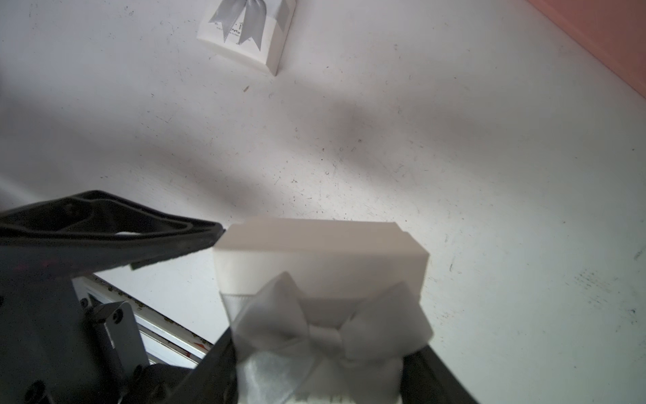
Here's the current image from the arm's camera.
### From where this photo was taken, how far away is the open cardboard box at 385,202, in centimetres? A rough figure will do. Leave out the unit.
Not visible

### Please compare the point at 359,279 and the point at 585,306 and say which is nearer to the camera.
point at 359,279

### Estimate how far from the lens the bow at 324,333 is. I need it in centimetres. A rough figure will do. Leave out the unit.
8

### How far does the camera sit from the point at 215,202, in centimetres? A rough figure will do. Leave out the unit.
27

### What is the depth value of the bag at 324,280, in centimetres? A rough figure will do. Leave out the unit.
Not in this picture

